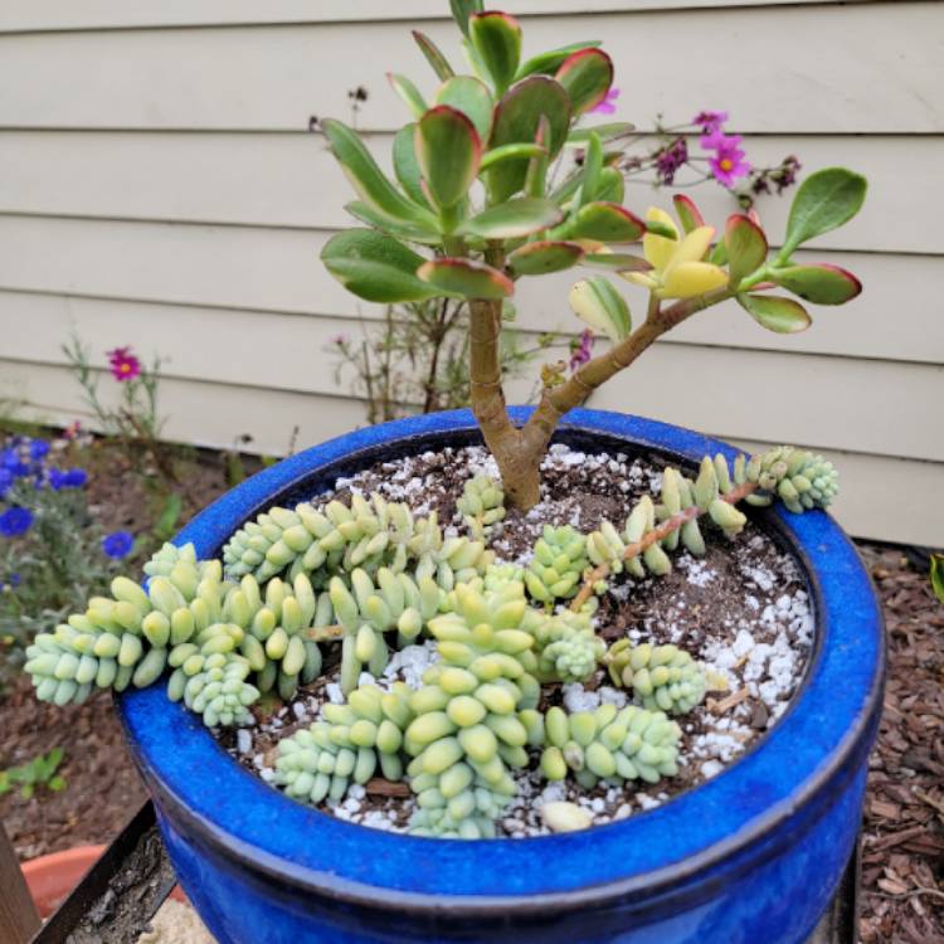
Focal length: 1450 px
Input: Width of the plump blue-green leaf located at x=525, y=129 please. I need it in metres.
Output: 0.035
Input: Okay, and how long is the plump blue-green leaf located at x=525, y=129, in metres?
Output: 0.062
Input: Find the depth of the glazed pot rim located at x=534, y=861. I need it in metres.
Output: 0.595
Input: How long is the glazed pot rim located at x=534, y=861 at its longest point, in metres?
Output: 0.314
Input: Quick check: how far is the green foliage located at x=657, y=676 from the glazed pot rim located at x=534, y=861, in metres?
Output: 0.124
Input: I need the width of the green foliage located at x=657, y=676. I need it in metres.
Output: 0.031
